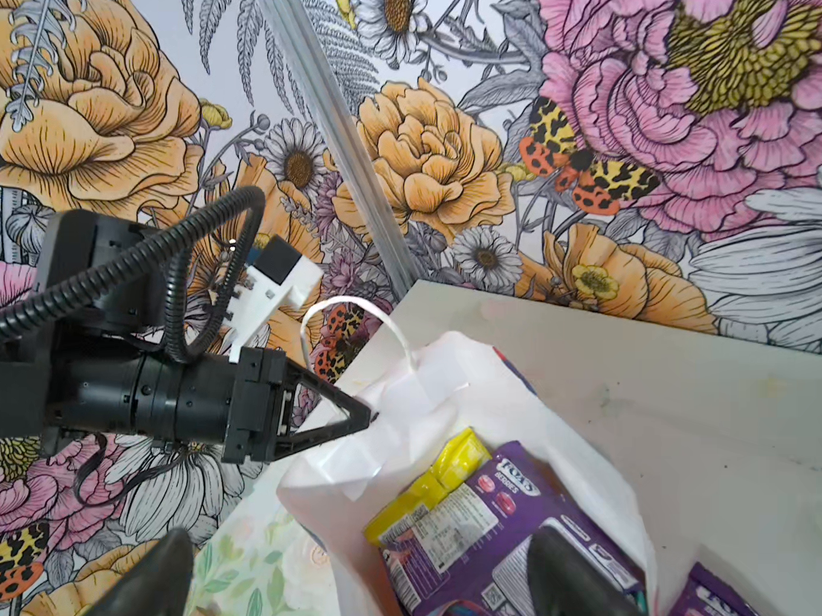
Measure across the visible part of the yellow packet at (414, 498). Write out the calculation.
True size: about 12.7 cm
Opposite edges: (367, 539), (480, 441)
Apparent size = sqrt((480 - 367)^2 + (539 - 441)^2) = 150 px
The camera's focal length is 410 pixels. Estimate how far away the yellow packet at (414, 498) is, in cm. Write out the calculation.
Depth = focal length * true size / apparent size = 410 * 12.7 / 150 = 34.7 cm
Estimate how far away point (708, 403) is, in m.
0.441
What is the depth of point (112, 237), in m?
0.239
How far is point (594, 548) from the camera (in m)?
0.283
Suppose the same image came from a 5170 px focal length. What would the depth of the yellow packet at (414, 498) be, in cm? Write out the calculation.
Depth = focal length * true size / apparent size = 5170 * 12.7 / 150 = 437.7 cm
